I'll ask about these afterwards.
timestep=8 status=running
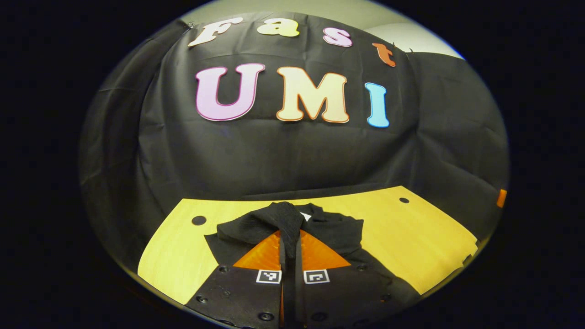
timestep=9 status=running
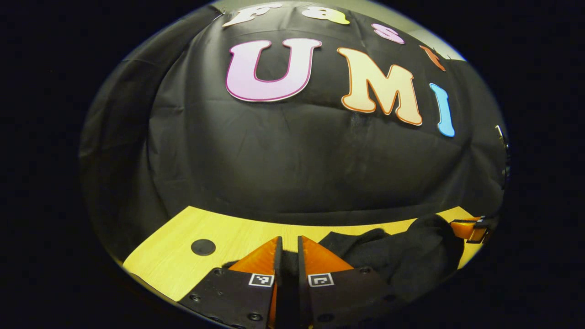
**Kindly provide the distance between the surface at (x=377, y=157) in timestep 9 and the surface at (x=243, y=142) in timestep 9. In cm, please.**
38.3

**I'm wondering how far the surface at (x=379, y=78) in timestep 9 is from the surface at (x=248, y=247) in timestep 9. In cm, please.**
59.5

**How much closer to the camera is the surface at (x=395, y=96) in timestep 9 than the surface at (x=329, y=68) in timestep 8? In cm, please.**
19.3

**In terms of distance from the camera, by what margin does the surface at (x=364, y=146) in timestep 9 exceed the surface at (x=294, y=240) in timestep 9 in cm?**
12.7

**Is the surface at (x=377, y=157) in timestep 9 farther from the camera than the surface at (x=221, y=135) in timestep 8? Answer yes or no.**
no

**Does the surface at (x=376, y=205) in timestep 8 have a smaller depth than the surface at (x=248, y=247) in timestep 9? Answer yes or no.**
no

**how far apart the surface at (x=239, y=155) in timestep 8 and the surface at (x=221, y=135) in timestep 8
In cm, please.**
11.5

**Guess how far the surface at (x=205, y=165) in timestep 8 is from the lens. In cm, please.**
51.7

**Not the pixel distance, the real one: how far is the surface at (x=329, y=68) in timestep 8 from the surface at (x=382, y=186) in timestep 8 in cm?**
79.7

